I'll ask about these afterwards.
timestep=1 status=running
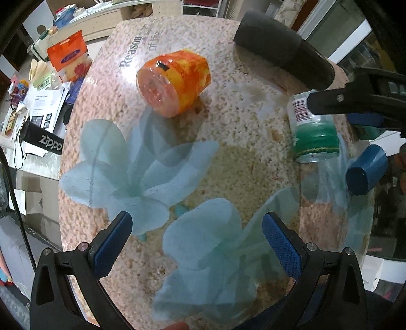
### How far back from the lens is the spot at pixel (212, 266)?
6.0 inches.

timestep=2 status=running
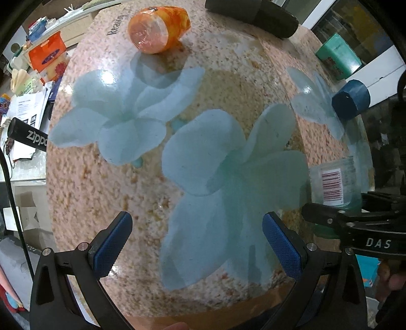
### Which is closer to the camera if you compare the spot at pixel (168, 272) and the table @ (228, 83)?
The spot at pixel (168, 272).

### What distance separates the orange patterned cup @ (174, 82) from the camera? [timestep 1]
4.5 inches.

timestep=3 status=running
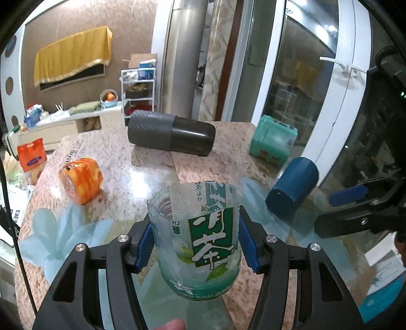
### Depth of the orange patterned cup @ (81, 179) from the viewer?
6.7 inches.

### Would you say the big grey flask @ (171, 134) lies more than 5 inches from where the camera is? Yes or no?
Yes.

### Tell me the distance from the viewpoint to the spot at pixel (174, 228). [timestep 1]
6.1 inches.

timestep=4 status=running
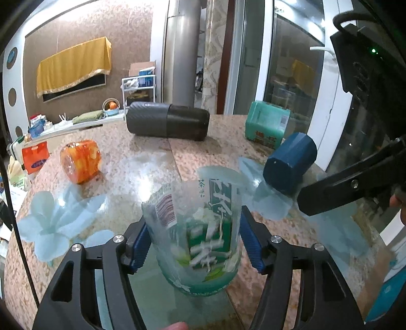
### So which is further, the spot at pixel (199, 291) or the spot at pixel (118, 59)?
The spot at pixel (118, 59).

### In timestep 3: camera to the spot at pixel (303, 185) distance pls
8.5 inches.

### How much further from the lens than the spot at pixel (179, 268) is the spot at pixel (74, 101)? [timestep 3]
50.1 inches.

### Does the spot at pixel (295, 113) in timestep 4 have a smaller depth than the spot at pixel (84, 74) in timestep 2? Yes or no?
No.

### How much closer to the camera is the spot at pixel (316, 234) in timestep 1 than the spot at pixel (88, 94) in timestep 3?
47.7 inches.

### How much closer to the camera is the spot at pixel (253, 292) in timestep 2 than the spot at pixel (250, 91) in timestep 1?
2.0 inches.

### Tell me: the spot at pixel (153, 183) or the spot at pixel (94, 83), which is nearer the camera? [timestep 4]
The spot at pixel (153, 183).

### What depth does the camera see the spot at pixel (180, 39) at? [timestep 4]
42.6 inches.

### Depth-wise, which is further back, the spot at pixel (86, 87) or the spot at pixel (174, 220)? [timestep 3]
The spot at pixel (86, 87).

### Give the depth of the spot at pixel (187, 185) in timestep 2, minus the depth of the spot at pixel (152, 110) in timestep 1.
-1.1 inches.

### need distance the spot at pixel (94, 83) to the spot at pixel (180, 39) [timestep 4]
44.3 inches.

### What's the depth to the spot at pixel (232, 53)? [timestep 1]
7.8 inches.

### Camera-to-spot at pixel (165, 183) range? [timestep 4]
8.9 inches.

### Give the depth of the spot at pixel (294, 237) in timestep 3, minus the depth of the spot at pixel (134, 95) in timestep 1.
1.2 inches.

